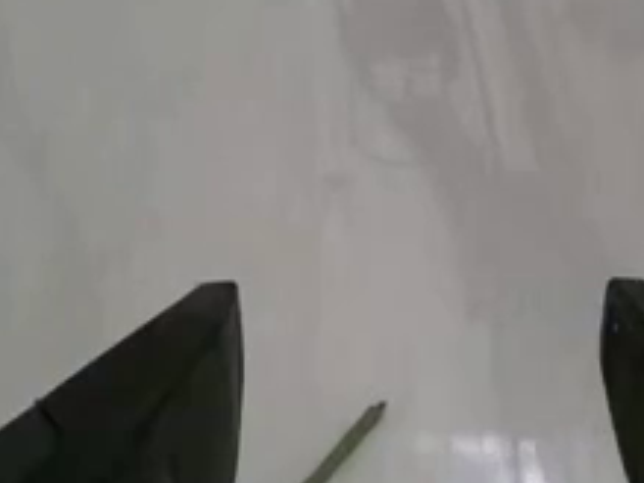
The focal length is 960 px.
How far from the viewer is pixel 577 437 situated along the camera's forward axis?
287 millimetres

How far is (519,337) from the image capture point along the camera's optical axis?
0.985 feet

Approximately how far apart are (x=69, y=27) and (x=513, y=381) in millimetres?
202

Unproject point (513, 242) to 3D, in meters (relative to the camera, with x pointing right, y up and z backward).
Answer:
(0.063, 0.000, -0.314)

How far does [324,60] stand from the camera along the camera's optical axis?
34.4 cm

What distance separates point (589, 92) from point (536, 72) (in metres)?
0.021

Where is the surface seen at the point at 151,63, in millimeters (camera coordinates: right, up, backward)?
(-62, 65, -342)

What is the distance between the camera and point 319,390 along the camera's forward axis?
0.291m

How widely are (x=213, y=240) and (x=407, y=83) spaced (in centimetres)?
9.3

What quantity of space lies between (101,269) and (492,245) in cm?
12.7

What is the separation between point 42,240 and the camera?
1.014ft

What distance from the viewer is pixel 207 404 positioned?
0.285 ft

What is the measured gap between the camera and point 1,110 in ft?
1.085

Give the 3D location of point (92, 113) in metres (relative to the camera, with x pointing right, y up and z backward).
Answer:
(-0.081, 0.045, -0.331)

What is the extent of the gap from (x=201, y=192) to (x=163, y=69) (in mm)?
54

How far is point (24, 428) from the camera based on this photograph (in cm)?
7.0

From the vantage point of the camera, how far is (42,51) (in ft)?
1.123
